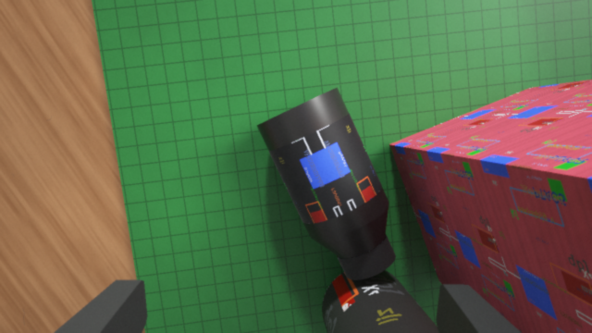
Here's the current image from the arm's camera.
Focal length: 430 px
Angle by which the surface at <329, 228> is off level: 32 degrees
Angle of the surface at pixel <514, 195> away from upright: 0 degrees
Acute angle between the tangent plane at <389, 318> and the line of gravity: 0 degrees
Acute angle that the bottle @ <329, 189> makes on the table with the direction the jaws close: 64 degrees
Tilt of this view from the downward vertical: 7 degrees
